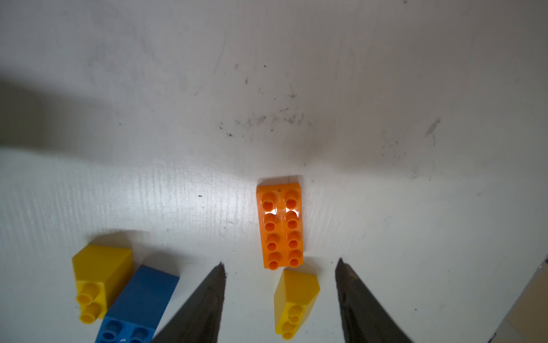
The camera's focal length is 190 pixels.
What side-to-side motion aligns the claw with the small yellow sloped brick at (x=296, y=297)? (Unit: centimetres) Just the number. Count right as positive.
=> +1.5
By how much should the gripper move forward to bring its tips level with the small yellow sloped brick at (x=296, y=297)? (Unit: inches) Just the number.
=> 1.3
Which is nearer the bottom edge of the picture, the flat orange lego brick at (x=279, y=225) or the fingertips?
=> the fingertips
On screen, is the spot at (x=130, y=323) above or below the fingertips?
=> below
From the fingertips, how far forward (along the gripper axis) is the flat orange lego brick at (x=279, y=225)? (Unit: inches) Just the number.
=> 1.9
